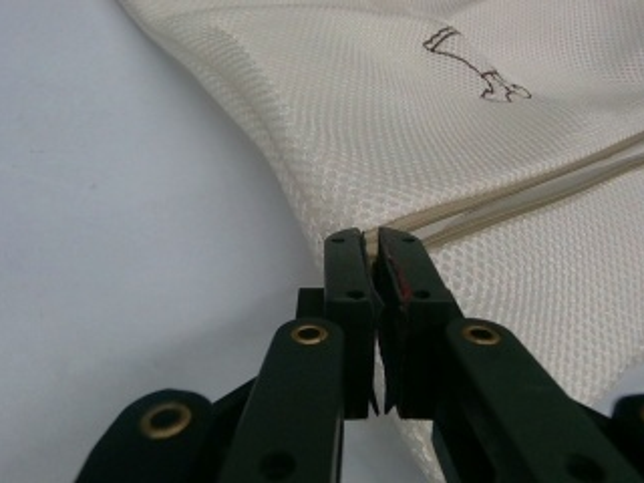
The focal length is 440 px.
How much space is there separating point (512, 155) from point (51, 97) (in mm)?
225

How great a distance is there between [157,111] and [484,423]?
8.53 inches

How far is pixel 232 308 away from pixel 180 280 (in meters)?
0.024

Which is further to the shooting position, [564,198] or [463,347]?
[564,198]

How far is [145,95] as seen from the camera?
22.9 cm

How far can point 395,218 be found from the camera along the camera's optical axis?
0.160m

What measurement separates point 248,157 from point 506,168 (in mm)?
121

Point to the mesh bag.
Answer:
[461, 151]

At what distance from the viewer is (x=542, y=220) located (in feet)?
0.631

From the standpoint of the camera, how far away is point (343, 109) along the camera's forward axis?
0.197 m

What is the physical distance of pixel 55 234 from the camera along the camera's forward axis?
0.570 ft

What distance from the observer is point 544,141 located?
0.217 meters

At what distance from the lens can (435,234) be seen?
16.7cm

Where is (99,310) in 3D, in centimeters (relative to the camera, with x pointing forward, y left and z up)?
(15.9, 8.1, -2.5)

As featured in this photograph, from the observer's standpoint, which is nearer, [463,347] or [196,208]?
[463,347]

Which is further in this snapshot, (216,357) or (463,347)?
(216,357)

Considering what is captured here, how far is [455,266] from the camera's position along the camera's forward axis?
0.532 feet

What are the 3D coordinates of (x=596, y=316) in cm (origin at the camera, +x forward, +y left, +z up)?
(17.8, -11.3, -3.1)
